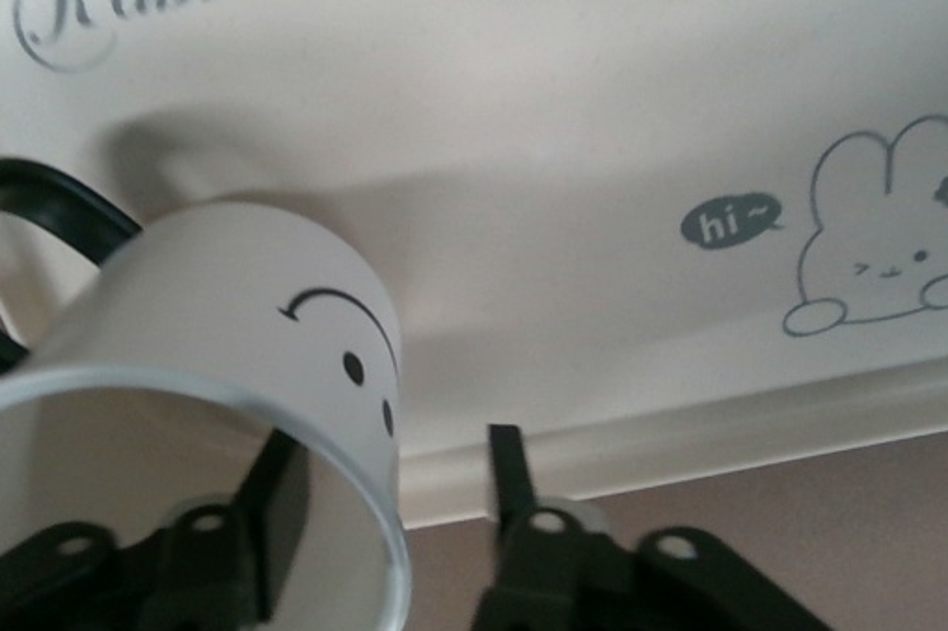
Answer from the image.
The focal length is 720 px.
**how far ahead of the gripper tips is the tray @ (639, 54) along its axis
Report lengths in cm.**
2.8

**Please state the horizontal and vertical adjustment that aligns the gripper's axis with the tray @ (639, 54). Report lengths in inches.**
2.4 right, 4.0 up

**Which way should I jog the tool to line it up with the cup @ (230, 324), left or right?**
left

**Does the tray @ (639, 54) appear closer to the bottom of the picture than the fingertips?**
no

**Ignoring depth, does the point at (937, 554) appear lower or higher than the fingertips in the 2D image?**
lower

